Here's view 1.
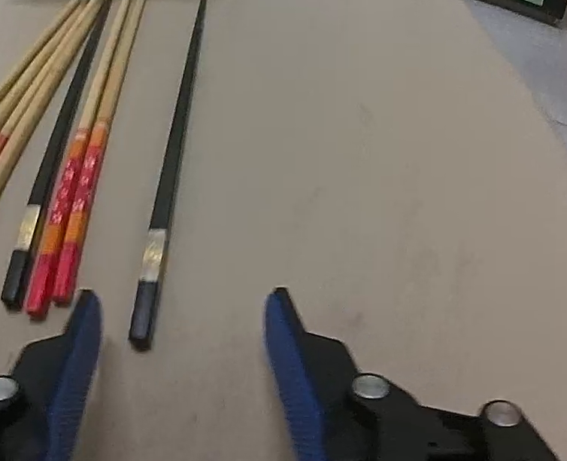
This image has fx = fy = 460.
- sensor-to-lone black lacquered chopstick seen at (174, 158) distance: 17.7cm.
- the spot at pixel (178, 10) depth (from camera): 26.3cm.
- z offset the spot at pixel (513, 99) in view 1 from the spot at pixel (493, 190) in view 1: 4.2cm.
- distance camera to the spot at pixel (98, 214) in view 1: 15.9cm.
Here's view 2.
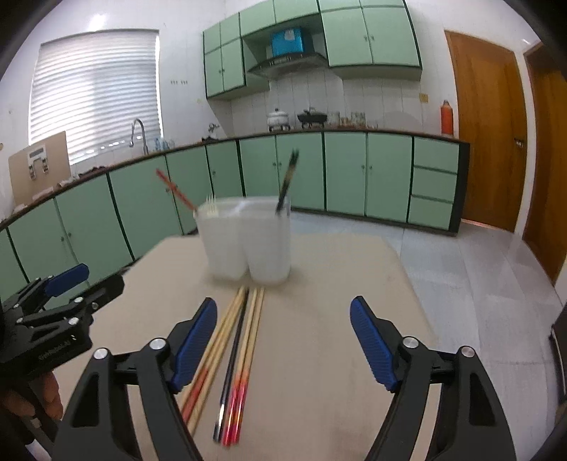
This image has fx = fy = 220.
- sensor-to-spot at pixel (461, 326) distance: 69.1cm.
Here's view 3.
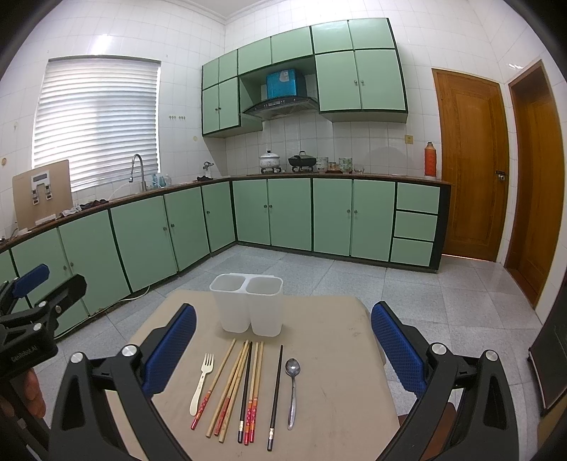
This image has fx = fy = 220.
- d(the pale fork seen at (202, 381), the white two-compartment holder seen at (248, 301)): 18.8cm.
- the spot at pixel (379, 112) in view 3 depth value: 149.9cm.
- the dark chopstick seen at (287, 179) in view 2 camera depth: 24.4cm.
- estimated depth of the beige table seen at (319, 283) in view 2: 33.9cm.
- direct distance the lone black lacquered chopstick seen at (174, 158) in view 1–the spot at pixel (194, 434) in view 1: 10.6cm.
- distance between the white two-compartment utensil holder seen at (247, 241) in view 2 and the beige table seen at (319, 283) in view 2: 13.0cm.
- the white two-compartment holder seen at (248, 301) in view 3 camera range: 42.1cm.
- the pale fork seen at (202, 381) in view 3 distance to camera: 32.3cm.
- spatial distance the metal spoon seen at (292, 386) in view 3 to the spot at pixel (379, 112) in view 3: 197.2cm.
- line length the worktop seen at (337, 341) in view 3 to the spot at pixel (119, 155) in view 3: 226.5cm.
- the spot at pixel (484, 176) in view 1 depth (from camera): 18.4cm.
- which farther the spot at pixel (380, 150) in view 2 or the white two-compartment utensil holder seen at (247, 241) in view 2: The spot at pixel (380, 150) in view 2.
